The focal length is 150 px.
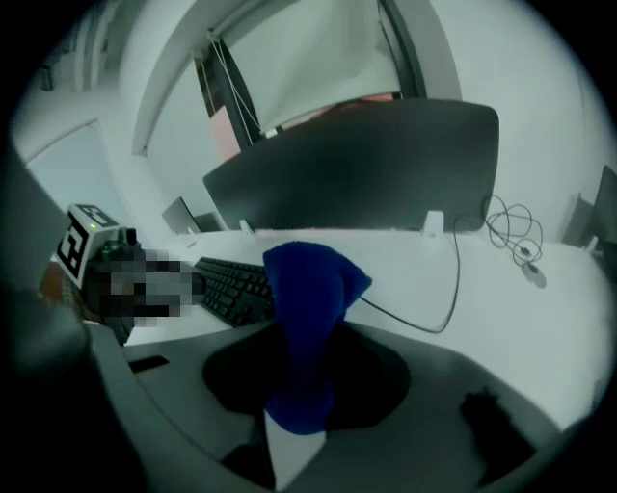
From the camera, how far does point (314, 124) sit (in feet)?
0.735

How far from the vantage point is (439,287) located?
17.2cm

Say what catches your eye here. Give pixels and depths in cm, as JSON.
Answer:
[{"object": "blue cloth", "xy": [306, 327], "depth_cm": 7.6}]

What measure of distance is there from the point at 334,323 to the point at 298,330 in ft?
0.072

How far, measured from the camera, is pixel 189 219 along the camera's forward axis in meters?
0.715

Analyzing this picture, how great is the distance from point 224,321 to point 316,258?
0.779 ft

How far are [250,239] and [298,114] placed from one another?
0.580m

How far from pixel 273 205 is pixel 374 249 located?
287 millimetres

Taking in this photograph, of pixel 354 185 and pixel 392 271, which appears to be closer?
pixel 392 271

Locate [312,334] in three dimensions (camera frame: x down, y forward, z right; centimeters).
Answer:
(5.0, 7.5, 0.2)

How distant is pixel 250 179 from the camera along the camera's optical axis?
363 mm

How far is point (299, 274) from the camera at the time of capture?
0.084 m

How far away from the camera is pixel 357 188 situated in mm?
273

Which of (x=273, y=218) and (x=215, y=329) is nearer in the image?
(x=215, y=329)

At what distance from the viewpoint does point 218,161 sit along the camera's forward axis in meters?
0.601

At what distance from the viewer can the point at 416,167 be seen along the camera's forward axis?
200mm

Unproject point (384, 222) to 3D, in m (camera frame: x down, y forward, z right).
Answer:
(-0.053, 0.295, 0.166)

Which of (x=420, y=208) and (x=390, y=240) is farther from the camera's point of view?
(x=390, y=240)
